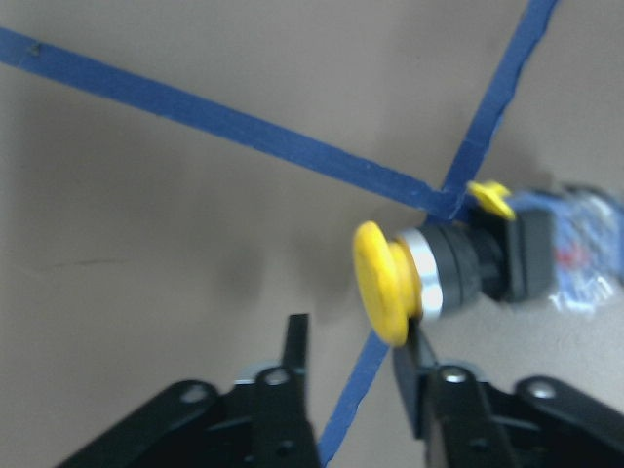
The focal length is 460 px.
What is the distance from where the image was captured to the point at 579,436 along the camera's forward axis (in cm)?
9.1

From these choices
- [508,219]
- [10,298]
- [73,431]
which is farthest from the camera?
[73,431]

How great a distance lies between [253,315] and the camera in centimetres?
17.7

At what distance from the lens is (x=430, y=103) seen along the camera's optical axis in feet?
0.504

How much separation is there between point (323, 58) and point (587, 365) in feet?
0.552

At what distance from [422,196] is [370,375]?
0.078 meters

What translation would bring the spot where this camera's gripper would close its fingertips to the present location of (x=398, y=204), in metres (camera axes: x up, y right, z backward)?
(0.049, 0.017, -0.006)

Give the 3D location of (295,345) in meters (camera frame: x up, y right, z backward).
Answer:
(-0.033, -0.007, -0.133)

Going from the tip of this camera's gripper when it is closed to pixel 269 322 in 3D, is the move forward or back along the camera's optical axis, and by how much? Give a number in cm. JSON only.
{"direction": "forward", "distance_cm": 1.9}

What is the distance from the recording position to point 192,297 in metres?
0.173

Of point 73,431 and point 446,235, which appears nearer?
point 446,235

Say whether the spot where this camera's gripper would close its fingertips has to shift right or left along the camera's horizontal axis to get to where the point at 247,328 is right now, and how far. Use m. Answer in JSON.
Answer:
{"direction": "left", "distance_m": 0.040}

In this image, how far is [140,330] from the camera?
0.176m

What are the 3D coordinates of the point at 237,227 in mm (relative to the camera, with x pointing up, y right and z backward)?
(2, -30, -164)

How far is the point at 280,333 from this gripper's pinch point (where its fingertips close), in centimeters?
3.4

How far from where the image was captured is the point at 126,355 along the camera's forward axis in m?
0.179

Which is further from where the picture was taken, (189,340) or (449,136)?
(189,340)

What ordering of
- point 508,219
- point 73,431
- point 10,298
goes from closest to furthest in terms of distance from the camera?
point 508,219, point 10,298, point 73,431

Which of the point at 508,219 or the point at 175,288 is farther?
the point at 175,288

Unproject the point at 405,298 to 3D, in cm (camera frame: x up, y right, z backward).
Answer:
(-1.9, 2.5, -13.4)

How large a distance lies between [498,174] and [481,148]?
1.2 centimetres

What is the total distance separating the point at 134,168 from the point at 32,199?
37mm

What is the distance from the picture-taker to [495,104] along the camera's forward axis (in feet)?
0.509

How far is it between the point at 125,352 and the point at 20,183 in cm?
7.3

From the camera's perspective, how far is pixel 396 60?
0.148 metres

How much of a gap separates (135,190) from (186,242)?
0.082 feet

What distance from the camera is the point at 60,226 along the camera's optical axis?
0.160 m
